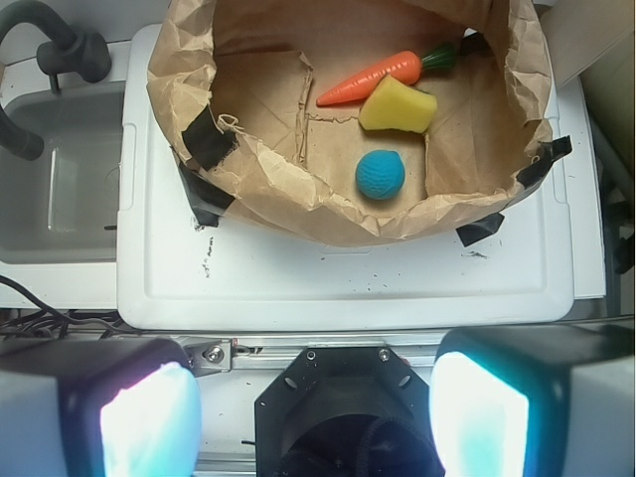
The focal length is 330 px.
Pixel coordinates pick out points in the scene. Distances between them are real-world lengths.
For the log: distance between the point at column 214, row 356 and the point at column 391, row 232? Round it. approximately 20 centimetres
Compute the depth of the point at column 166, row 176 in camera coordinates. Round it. approximately 30 centimetres
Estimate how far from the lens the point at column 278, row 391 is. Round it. approximately 28 centimetres
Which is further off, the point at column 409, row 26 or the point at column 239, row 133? the point at column 409, row 26
